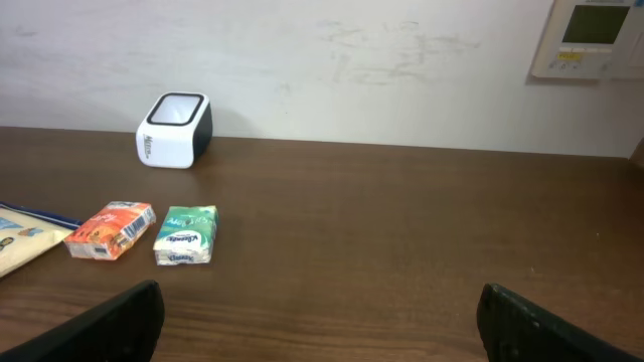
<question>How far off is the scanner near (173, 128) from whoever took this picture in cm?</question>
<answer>49.7</answer>
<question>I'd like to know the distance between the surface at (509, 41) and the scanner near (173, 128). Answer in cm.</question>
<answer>55.9</answer>
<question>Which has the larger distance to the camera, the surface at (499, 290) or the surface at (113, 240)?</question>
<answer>surface at (113, 240)</answer>
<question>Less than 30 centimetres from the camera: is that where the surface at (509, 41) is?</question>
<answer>No</answer>
